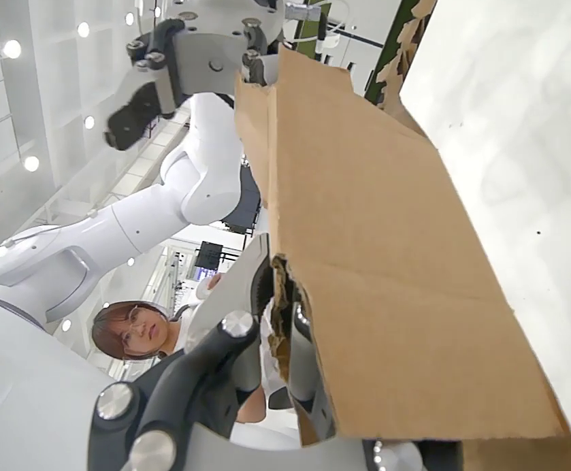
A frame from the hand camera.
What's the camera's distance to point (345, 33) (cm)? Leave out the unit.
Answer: 150.7
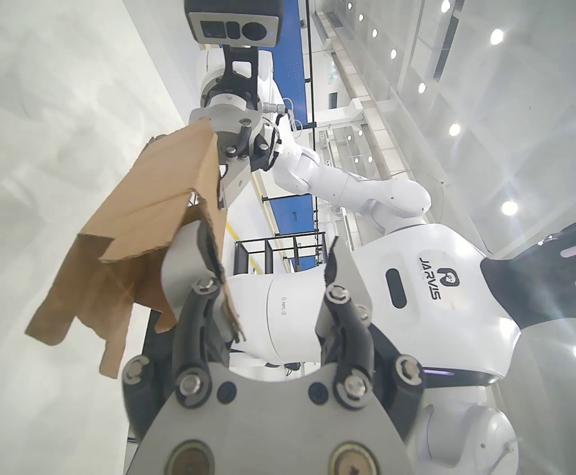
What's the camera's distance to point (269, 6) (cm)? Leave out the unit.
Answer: 13.1
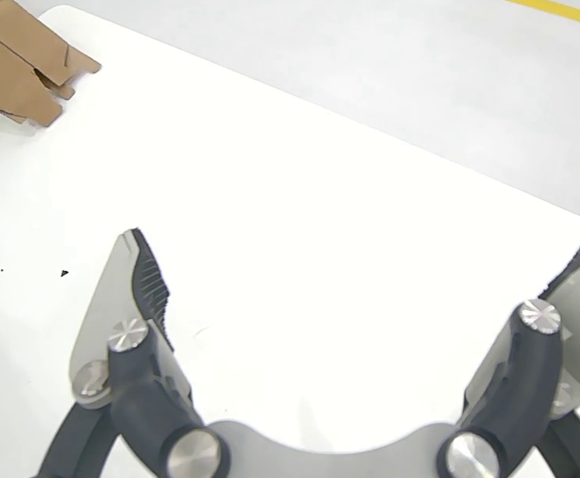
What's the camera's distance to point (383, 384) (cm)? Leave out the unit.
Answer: 32.0
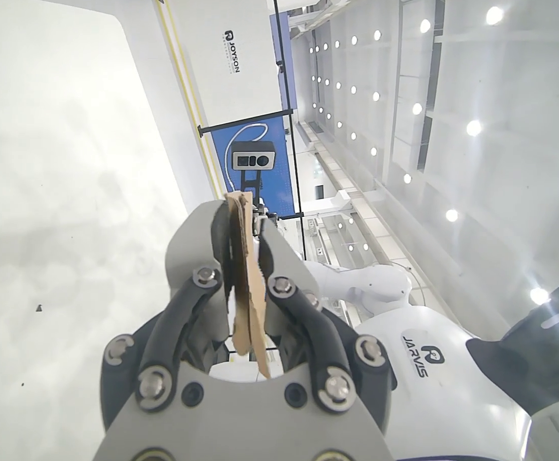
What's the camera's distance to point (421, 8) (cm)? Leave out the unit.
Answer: 402.9
